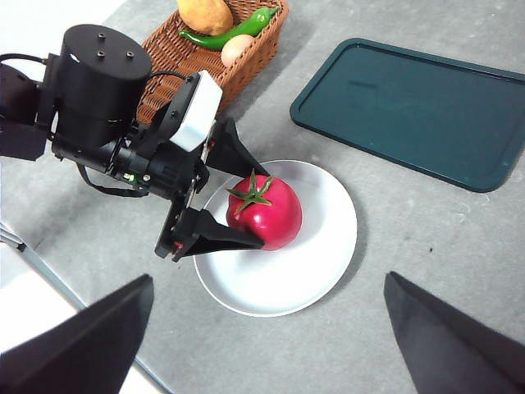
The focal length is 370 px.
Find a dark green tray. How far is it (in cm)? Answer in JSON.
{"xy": [444, 118], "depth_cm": 42.9}
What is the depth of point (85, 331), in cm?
8.5
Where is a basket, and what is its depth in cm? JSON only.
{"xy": [172, 52], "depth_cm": 60.0}
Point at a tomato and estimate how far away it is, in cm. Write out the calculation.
Location: (265, 209)
Edge pixels: (233, 187), (297, 232)
Apparent size = √((297 − 233)² + (232 − 187)²) = 78 px
Real size ≈ 8.1 cm
Depth = focal length × real size / apparent size = 370 × 8.1 / 78 = 38.4 cm
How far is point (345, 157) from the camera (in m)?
0.445
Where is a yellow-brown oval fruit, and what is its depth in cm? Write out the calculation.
Location: (208, 16)
Edge pixels: (181, 17), (232, 17)
Apparent size = 232 − 181 = 51 px
Real size ≈ 7.7 cm
Depth = focal length × real size / apparent size = 370 × 7.7 / 51 = 55.9 cm
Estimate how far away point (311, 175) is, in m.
0.431
